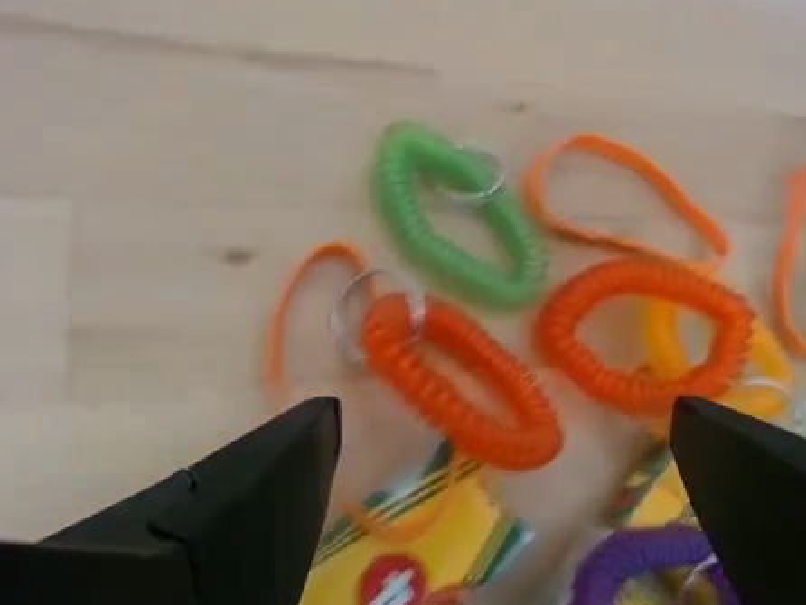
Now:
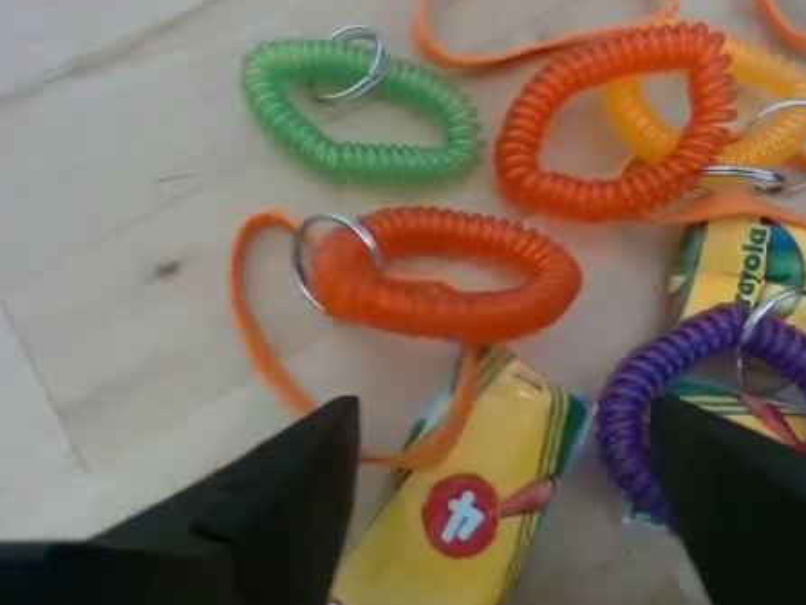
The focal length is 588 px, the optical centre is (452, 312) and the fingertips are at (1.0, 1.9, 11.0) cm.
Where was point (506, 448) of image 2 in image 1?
[450, 544]
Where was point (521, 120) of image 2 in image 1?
[578, 292]
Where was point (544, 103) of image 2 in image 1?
[600, 288]
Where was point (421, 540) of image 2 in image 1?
[351, 603]
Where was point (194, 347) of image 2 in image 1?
[221, 333]
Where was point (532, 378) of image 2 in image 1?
[490, 493]
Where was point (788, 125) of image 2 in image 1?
[766, 400]
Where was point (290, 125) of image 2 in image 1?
[403, 199]
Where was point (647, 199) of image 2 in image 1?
[647, 406]
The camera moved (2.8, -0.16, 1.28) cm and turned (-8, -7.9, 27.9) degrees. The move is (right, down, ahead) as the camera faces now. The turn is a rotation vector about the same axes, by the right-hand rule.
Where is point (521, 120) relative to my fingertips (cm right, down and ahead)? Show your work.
In image 1: (578, 292)
Lens distortion: small
Corrected for the turn = (578, 292) rotated by (8, 7.9, -27.9) degrees = (620, 129)
Shift in x = 620 − 521 = 99 px
Pixels from centre = 620 − 452 = 168 px
Depth = (focal length × move right − pixels from centre × move ahead) / shift = (588 × 2.8 − 168 × 1.28) / 99 = (1646.4 − 215.04) / 99 = 1431.36 / 99 = 14.5 cm
Right of the camera = (x − centre x) × depth / focal length = (521 − 452) × 14.5 / 588 = 1.7 cm
Down from the camera = (y − centre y) × depth / focal length = (120 − 312) × 14.5 / 588 = -4.7 cm
Offset = (right, down, depth) − fingertips = (1.7, -4.7, 14.5) − (1.0, 1.9, 11.0) = (0.7, -6.6, 3.5) cm
Between the fingers? no
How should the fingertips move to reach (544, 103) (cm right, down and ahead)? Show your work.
In image 1: (600, 288)
Lens distortion: small
Corrected for the turn = (600, 288) rotated by (8, 7.9, -27.9) degrees = (640, 113)
Shift in x = 640 − 544 = 96 px
Pixels from centre = 640 − 452 = 188 px
Depth = (focal length × move right − pixels from centre × move ahead) / shift = (588 × 2.8 − 188 × 1.28) / 96 = (1646.4 − 240.64) / 96 = 1405.76 / 96 = 14.6 cm
Right of the camera = (x − centre x) × depth / focal length = (544 − 452) × 14.6 / 588 = 2.3 cm
Down from the camera = (y − centre y) × depth / focal length = (103 − 312) × 14.6 / 588 = -5.2 cm
Offset = (right, down, depth) − fingertips = (2.3, -5.2, 14.6) − (1.0, 1.9, 11.0) = (1.3, -7.1, 3.6) cm
Between the fingers? no
